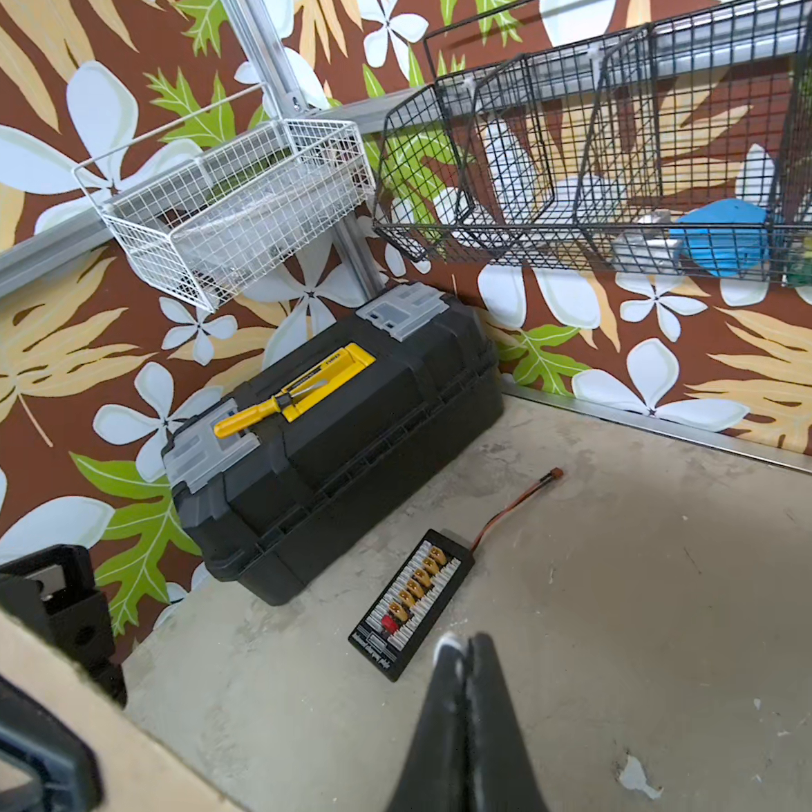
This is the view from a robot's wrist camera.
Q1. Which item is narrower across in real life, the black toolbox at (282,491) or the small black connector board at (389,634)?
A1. the small black connector board

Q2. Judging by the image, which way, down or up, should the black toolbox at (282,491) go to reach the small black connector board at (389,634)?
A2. down

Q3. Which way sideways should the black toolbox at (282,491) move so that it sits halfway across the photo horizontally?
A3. right

